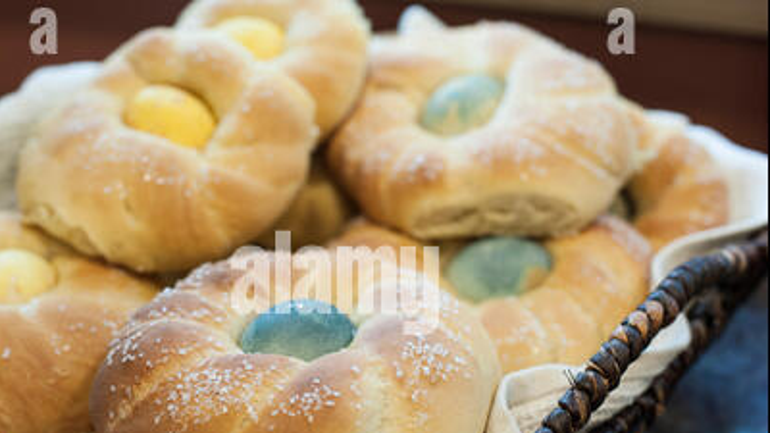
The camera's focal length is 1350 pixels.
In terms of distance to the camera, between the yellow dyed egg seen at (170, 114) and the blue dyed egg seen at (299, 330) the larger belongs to the yellow dyed egg.
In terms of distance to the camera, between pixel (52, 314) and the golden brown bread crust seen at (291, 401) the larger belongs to pixel (52, 314).
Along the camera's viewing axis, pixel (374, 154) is 25.8 inches out.
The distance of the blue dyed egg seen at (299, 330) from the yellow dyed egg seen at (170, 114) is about 6.2 inches.
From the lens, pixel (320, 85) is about 25.8 inches away.
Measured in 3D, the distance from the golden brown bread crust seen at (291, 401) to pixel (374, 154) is 7.6 inches.
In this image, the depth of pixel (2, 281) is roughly 24.0 inches.
